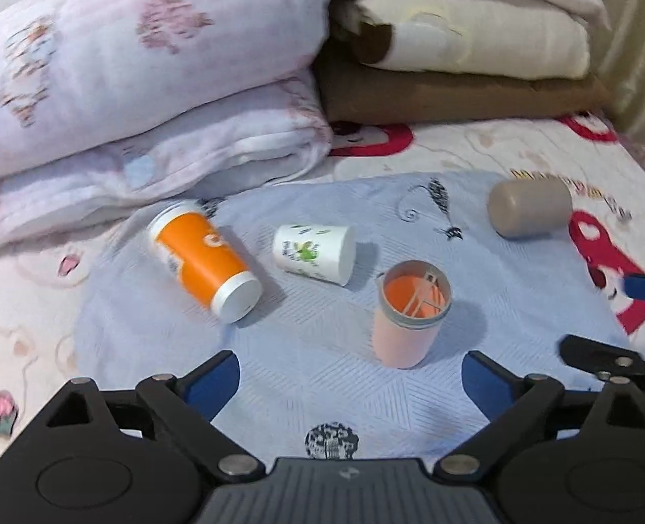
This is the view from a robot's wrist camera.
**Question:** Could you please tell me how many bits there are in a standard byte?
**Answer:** There are eight bits in a standard byte.

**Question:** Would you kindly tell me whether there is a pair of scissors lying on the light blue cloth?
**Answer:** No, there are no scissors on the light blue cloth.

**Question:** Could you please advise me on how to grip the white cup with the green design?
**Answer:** Gently, without squeezing it

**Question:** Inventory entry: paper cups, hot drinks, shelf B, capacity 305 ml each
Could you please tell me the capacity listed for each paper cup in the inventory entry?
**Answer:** The listed capacity is 305 ml each.

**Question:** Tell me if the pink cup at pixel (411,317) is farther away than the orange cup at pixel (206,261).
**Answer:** no

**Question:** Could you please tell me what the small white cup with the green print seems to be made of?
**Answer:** It seems to be made of paper.

